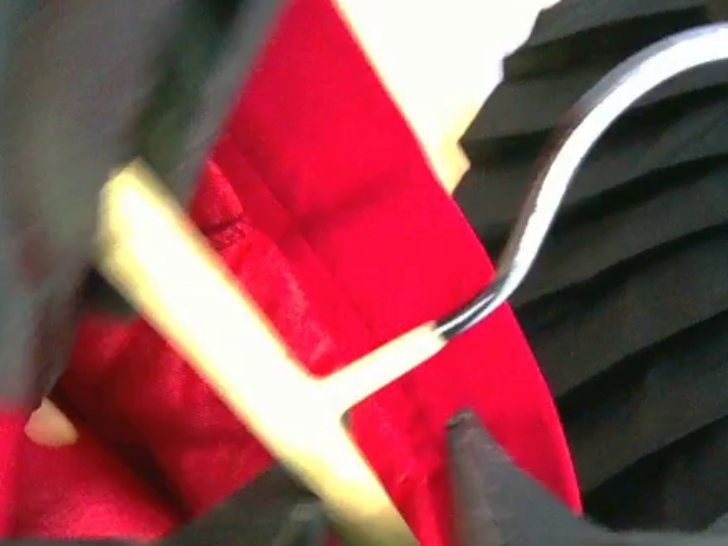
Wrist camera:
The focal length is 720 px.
Could you check if the spot at pixel 456,443 is closer to the camera than 5 cm? Write 1 for yes and 0 for no.
Answer: 0
Compare the depth of the spot at pixel 579,545 and the spot at pixel 614,468; which is closer to the camera?
Answer: the spot at pixel 579,545
whether the spot at pixel 418,78 is farther from the viewer than the spot at pixel 259,482
Write 1 for yes and 0 for no.
Answer: 1
Estimate the real-world distance between the spot at pixel 456,443 and the spot at pixel 495,4. [centimetres]
Answer: 60.2 cm
So how far away from us is the spot at pixel 596,405 in this picture (centimetres)?
Answer: 30.3 cm
How far from the camera would you say the spot at pixel 495,4 is (centimetres)?
Answer: 64.5 cm
